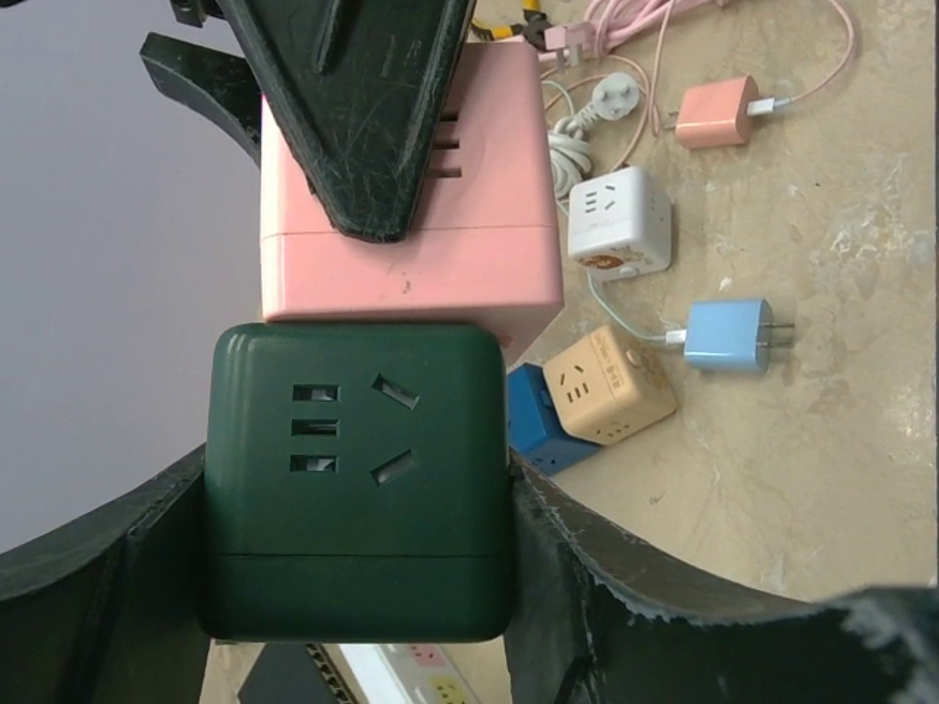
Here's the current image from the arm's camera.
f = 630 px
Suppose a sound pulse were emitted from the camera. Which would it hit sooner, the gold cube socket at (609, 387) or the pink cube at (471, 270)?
the pink cube
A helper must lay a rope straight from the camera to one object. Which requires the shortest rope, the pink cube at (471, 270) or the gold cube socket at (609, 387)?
the pink cube
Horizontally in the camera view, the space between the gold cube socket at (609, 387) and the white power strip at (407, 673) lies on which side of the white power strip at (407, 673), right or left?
right
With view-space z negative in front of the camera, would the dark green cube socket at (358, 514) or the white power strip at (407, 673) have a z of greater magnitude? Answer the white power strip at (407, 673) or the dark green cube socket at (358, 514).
the white power strip
